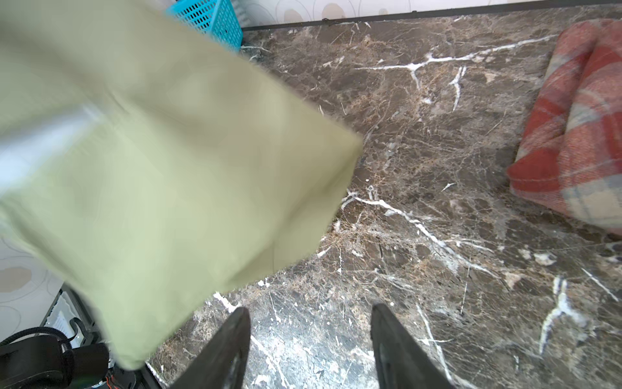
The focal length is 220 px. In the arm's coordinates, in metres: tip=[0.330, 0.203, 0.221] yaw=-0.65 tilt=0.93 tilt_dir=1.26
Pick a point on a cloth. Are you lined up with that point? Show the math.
Cloth: at (564, 172)
Spot straight below the gripper: (377, 297)
Error right in the image ≈ 0.186 m
Error up in the image ≈ 0.102 m
Image right, in the arm's axes = (cos(yaw), sin(yaw)) = (cos(-0.65), sin(-0.65)) = (0.796, -0.605)
Image up, in the arm's axes = (-sin(yaw), cos(yaw)) = (0.605, 0.796)
Move = error right × image right + error up × image up = 0.186 × (0.796, -0.605) + 0.102 × (0.605, 0.796) = (0.210, -0.031) m
Goal = tip + move = (0.330, 0.203) + (0.210, -0.031) = (0.540, 0.172) m
Distance to move = √(0.210² + (-0.031)²) = 0.212 m
Lined up (within 0.02 m)? 0.212 ≥ 0.02, so no
